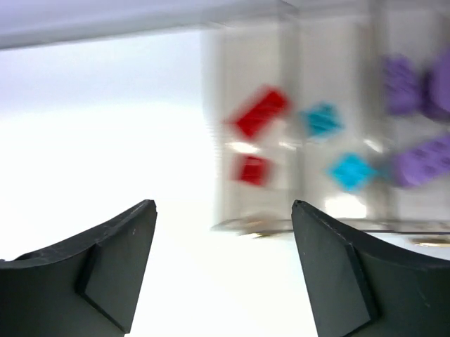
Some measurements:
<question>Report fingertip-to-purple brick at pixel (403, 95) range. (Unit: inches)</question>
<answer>9.4 inches</answer>
